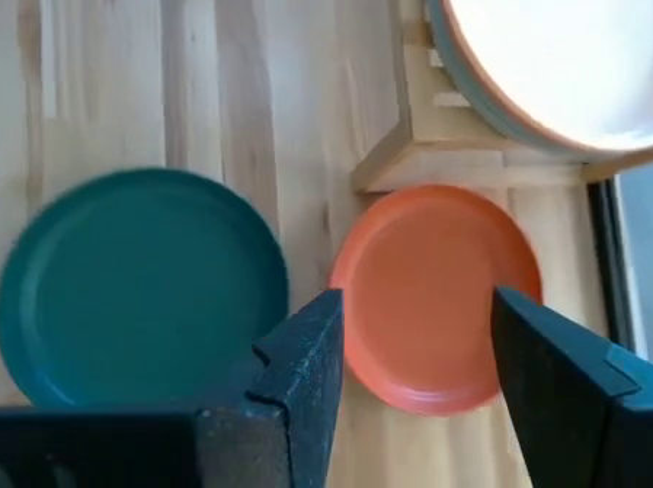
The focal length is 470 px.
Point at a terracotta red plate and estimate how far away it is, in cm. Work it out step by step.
Location: (437, 247)
Endpoints: (383, 399), (477, 195)
Apparent span = √((477 - 383)² + (399 - 195)²) = 225 px
Physical span ≈ 19.5 cm
Distance = focal length · physical span / apparent span = 470 · 19.5 / 225 = 40.7 cm
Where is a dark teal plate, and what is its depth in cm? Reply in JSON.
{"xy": [143, 292], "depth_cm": 36.0}
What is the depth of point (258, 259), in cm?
38.0
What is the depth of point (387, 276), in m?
0.413
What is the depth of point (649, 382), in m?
0.064
